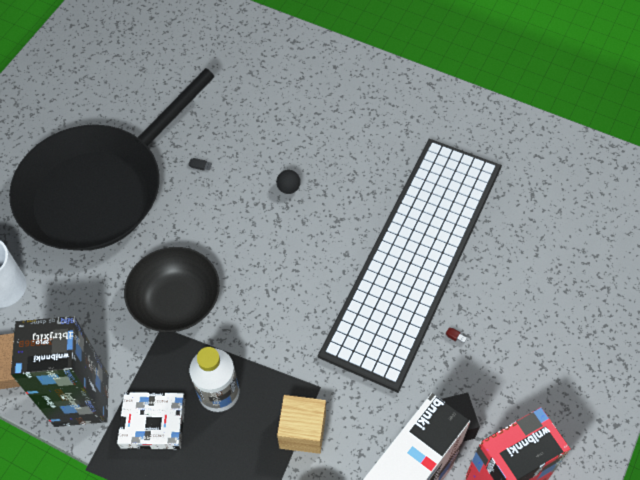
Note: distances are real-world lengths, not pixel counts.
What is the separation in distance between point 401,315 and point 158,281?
379 millimetres

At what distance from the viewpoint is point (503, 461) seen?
111.8cm

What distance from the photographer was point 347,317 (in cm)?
137.8

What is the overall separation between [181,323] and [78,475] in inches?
29.03

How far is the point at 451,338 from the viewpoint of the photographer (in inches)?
53.96

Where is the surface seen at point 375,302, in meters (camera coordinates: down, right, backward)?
(0.095, 0.084, -1.390)

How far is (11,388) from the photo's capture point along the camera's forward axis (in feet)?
4.425

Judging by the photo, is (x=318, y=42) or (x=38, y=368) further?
(x=318, y=42)

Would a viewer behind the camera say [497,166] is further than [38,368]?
Yes

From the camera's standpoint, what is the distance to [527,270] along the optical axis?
1.432 meters

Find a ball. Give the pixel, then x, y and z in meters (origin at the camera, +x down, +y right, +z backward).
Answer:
(288, 181), at (-0.094, -0.051, -1.478)

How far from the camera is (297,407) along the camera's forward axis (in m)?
1.264

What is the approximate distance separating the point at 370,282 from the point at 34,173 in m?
0.585

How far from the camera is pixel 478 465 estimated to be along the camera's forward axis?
1.185m

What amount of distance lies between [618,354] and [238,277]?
58.5cm

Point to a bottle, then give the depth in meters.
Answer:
(214,379), 1.239 meters

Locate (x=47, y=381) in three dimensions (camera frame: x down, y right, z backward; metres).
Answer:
(0.180, -0.347, -1.170)

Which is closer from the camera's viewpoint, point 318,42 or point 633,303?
point 633,303

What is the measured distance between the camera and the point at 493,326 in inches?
54.57
